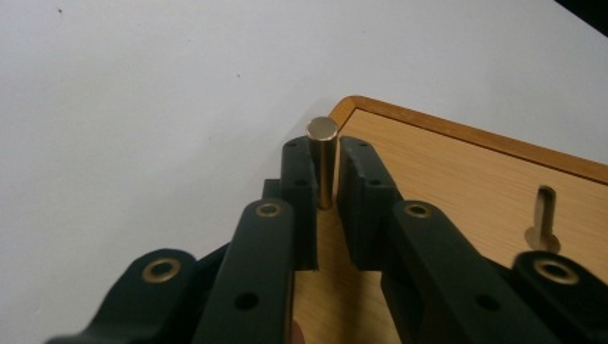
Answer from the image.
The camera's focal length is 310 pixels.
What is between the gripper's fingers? The gripper is holding a small, shiny metal pin.
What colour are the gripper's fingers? Dark green or black
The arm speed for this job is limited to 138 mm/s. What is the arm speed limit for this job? The arm speed limit is 138 mm/s.
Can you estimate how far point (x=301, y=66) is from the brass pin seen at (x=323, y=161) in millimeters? 95 mm.
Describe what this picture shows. A dark robot gripper holds a metal pin over a wooden board that lies on a pale surface.
